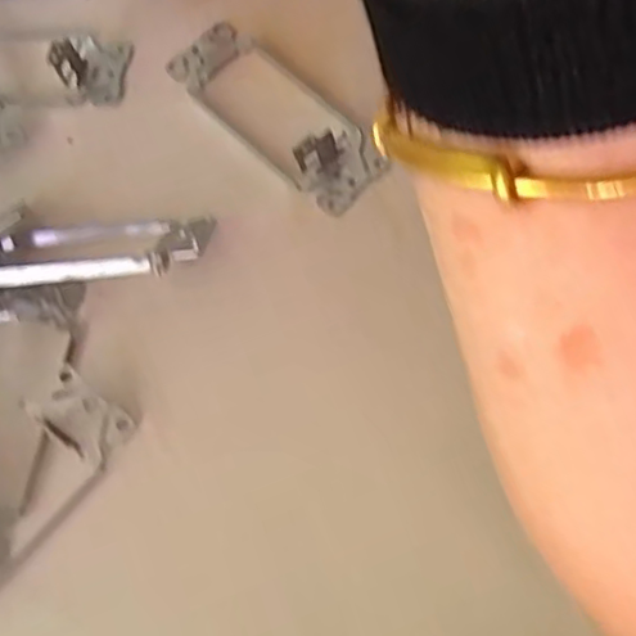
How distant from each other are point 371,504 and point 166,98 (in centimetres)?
18.8

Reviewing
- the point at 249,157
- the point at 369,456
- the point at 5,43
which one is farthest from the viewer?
the point at 5,43

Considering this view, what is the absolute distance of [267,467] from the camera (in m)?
0.28

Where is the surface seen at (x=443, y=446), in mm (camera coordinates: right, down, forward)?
(44, 44, 276)

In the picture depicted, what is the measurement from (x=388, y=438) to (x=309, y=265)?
0.239ft

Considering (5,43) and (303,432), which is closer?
(303,432)

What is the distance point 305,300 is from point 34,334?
10.2 centimetres

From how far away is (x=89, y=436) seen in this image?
0.949ft

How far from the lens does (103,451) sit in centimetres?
29.0

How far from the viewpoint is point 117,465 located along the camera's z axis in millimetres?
289

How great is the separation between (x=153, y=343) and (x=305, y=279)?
0.06 m

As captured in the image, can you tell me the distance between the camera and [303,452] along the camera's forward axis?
0.28m

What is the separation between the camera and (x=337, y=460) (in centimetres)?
28.3

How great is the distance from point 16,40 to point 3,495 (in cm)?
20.1

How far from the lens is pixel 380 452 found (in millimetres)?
280

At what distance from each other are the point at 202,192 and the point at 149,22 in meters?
0.09

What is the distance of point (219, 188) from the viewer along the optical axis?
0.32 m

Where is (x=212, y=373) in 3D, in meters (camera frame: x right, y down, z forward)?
(-0.038, 0.020, 0.297)

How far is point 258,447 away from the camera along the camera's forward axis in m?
0.29

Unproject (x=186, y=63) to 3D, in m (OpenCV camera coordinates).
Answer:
(-0.055, -0.109, 0.344)

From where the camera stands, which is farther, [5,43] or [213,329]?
[5,43]

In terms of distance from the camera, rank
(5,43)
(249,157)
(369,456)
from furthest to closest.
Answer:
(5,43) > (249,157) > (369,456)

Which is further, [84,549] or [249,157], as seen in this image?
[249,157]
